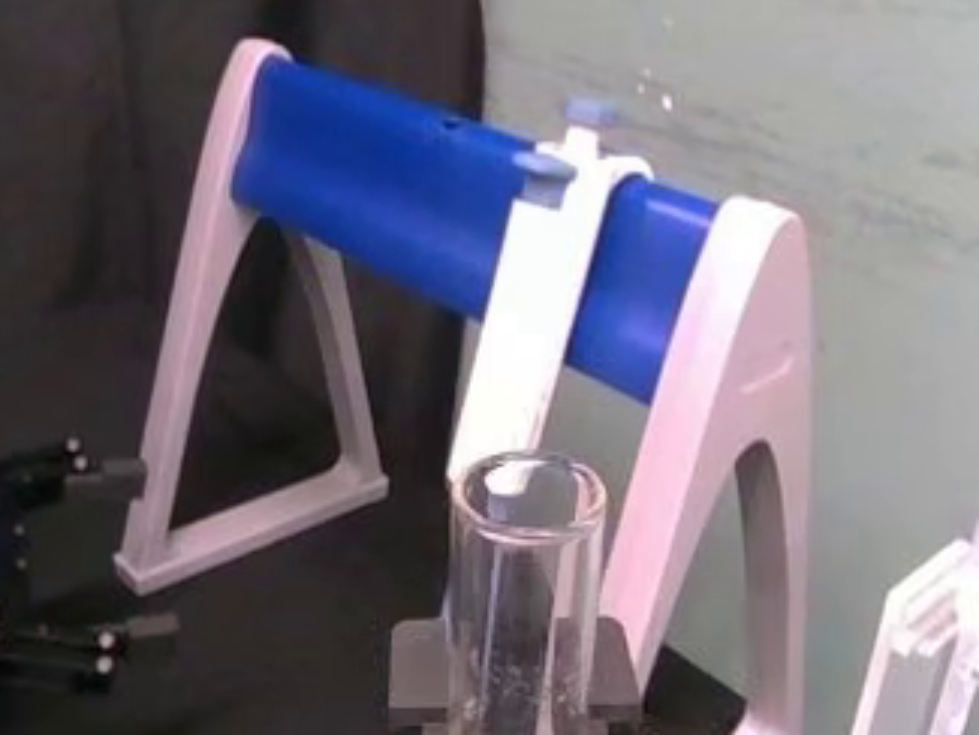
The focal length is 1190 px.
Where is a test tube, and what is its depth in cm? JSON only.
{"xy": [528, 507], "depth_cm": 14.0}
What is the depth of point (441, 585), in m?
0.643
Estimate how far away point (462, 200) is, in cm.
46.1
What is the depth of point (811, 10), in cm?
78.6
